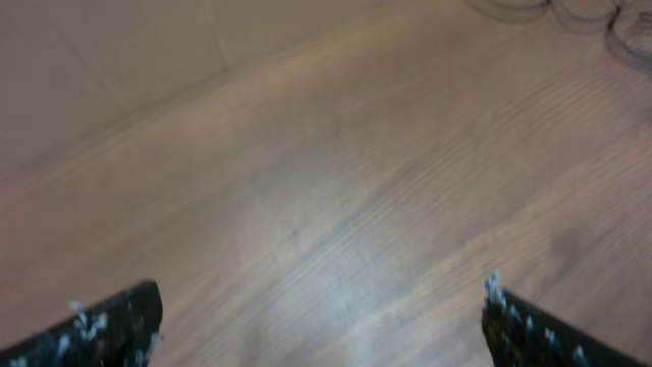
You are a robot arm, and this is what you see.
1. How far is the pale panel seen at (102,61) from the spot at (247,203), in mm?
About 230 mm, straight-line.
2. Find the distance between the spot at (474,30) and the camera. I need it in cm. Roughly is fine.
It's about 54 cm away.
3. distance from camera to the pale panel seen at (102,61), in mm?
The depth is 375 mm.
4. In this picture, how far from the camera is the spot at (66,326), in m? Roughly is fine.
About 0.06 m from the camera.
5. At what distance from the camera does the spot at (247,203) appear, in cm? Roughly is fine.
Looks like 40 cm.
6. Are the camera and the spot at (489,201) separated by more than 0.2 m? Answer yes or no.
yes
